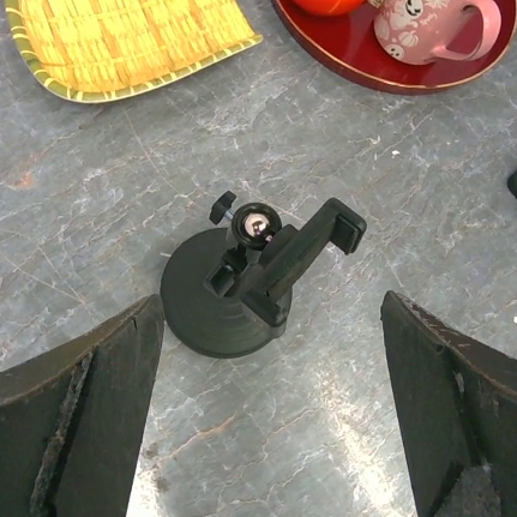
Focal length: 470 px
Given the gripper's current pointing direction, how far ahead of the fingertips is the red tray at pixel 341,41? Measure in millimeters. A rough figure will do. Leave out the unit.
410

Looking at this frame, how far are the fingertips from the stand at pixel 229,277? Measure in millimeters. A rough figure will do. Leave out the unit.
119

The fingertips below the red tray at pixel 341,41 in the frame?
yes

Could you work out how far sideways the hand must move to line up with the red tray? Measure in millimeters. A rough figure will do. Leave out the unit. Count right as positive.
+71

